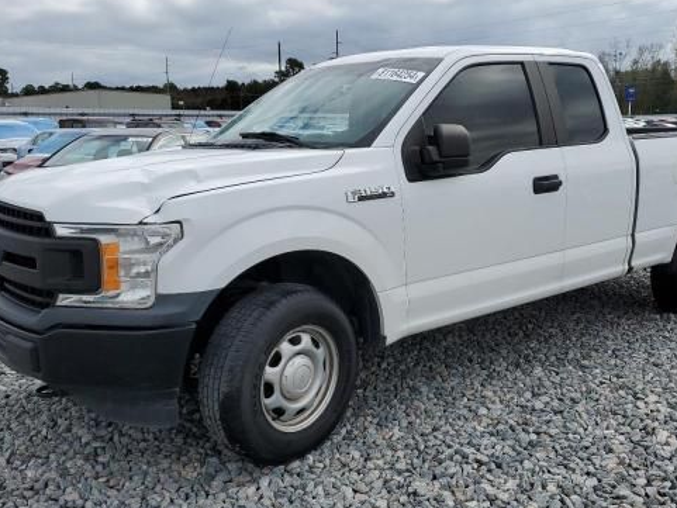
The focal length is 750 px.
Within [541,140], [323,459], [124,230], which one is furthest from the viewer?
[541,140]

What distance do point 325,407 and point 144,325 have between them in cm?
102

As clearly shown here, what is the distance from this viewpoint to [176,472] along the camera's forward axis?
3561 millimetres

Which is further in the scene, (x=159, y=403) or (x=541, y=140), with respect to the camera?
(x=541, y=140)

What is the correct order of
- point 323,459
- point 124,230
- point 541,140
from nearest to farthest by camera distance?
point 124,230 → point 323,459 → point 541,140

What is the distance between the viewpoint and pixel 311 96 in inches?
179

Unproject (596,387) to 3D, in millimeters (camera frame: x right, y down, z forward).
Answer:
(1552, 806, 4429)

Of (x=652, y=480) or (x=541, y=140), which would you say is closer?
(x=652, y=480)

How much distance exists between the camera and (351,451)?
3713 mm

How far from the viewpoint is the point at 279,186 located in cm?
339

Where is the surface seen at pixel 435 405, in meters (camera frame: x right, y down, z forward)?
(0.56, 0.87, 4.24)

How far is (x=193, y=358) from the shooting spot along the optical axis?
3668mm

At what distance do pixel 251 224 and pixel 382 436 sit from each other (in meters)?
1.37

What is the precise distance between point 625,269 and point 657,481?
2.13 metres

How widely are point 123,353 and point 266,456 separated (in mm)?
813

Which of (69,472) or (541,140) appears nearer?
(69,472)

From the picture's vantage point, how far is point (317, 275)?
3878mm

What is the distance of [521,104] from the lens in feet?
14.8

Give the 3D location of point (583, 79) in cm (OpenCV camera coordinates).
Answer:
(165, -118, 502)

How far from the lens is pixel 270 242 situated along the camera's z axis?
10.9 ft

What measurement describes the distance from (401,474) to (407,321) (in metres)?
0.81

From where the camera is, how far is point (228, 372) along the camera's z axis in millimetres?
3199

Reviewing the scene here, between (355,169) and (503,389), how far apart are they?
173 centimetres
